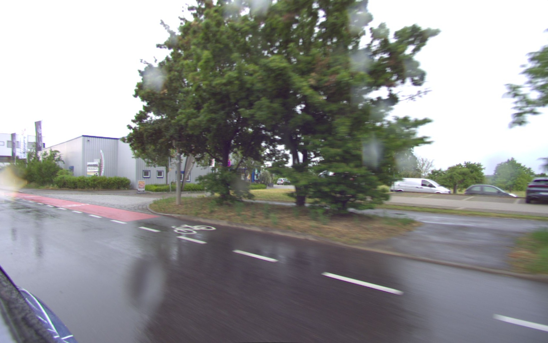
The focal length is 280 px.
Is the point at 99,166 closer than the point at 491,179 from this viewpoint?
Yes

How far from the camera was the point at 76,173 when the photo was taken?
111 ft

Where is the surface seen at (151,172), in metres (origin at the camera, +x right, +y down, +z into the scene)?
(-13.42, 0.20, 32.22)

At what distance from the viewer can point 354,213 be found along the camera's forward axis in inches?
324

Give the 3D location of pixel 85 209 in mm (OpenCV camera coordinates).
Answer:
(-7699, 1593, 11875)

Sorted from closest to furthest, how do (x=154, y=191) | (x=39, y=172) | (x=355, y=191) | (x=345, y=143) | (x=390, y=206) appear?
(x=345, y=143) → (x=355, y=191) → (x=390, y=206) → (x=154, y=191) → (x=39, y=172)

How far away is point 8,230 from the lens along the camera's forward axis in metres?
7.48

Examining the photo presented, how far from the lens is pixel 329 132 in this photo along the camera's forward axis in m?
8.59

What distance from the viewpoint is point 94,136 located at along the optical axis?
33158 millimetres

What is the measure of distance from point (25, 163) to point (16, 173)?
102 inches

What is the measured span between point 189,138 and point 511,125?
10667mm

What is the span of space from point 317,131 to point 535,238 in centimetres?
563

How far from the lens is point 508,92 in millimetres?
5324

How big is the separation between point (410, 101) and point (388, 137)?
2.69 metres

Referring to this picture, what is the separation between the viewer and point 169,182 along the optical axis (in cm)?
3367

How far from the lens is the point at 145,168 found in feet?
104

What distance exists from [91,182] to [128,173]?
4.77 metres

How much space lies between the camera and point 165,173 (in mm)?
33363

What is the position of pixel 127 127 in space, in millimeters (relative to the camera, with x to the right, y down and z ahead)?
(-5775, -1700, 11550)

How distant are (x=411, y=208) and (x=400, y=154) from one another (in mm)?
3695

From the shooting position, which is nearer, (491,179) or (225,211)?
(225,211)

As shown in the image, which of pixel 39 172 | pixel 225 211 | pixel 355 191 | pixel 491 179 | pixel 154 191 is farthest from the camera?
pixel 491 179

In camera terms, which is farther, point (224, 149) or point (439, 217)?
point (224, 149)
